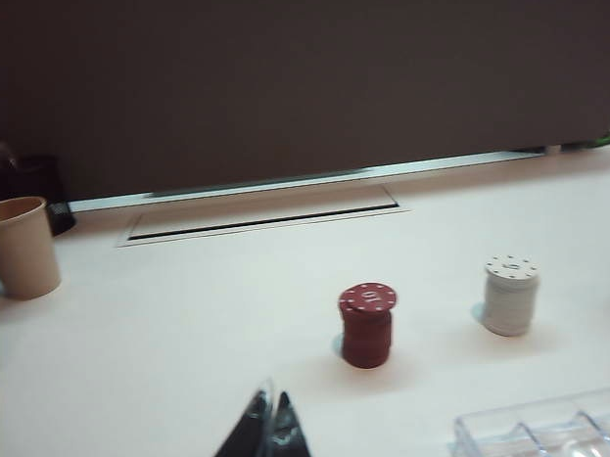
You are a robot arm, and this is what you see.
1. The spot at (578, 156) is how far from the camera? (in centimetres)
75.4 centimetres
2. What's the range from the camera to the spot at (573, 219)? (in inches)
21.2 inches
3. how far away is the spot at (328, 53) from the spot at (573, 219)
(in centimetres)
39.4 centimetres
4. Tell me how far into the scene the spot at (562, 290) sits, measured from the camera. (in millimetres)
412 millimetres
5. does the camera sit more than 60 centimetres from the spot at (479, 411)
no
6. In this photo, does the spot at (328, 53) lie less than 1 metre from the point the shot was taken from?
yes
